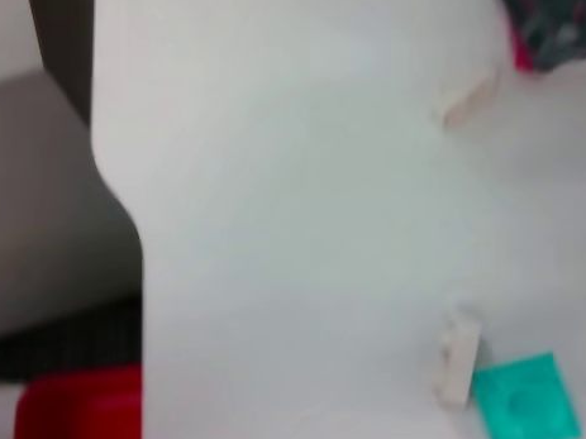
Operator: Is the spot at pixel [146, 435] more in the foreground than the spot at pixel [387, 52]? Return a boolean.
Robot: true
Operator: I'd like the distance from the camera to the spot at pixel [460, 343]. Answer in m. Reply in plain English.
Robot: It's about 0.285 m away.
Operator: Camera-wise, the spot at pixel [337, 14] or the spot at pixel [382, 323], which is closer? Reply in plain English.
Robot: The spot at pixel [382, 323] is nearer.
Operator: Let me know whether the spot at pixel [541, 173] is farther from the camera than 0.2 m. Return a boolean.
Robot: true
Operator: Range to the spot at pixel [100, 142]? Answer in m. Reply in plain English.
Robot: 0.364 m or so.
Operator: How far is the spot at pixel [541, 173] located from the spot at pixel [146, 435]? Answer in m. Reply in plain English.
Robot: The distance is about 0.195 m.
